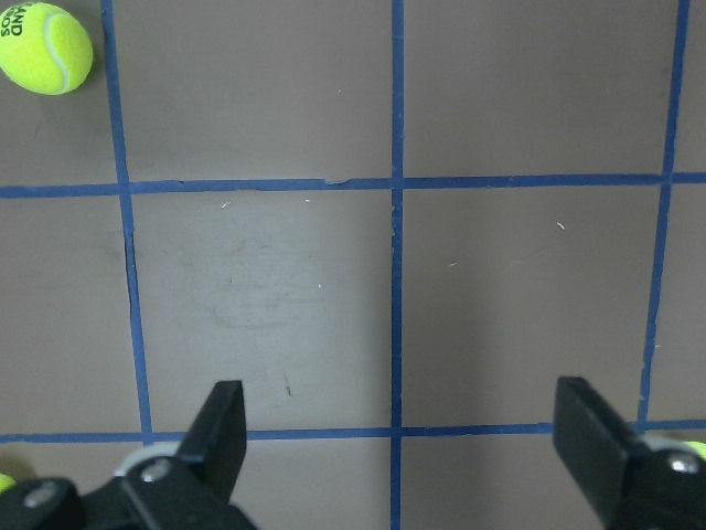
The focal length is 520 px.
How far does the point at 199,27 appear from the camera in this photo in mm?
423

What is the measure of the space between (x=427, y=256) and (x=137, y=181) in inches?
10.30

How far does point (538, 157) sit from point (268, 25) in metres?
0.254

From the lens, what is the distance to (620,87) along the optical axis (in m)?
0.439

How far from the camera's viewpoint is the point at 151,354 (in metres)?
0.476

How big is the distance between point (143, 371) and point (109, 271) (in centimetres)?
9.8

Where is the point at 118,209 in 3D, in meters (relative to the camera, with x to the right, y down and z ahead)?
(-0.213, -0.047, 0.450)

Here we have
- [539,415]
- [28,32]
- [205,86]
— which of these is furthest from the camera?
[539,415]

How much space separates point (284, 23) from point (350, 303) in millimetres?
244

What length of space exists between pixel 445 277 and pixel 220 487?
37.0cm

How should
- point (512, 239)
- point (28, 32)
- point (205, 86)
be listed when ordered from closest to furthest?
point (28, 32) → point (205, 86) → point (512, 239)

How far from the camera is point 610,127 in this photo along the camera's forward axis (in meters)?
0.445

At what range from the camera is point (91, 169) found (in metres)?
0.443

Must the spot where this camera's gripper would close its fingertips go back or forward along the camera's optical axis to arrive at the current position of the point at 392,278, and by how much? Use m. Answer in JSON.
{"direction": "forward", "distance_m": 0.308}

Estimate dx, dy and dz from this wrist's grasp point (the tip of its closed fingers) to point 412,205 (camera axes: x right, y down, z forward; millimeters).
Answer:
(32, -89, 295)

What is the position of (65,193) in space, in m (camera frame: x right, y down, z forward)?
(-0.257, -0.060, 0.447)

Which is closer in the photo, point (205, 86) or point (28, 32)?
point (28, 32)

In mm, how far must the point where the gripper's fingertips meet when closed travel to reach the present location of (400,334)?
320

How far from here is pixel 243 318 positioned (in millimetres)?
471

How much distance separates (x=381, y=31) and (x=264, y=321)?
27.1 centimetres

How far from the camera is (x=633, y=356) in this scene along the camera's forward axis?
0.486 m

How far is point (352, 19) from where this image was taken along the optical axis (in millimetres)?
424

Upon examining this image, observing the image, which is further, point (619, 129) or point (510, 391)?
point (510, 391)

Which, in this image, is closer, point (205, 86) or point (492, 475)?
point (205, 86)

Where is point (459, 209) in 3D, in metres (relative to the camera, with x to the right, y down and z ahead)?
(0.086, -0.048, 0.456)

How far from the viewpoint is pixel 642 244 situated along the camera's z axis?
465 mm

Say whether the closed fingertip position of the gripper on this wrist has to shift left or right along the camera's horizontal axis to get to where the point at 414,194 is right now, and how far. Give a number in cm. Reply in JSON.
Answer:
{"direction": "right", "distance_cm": 3.4}
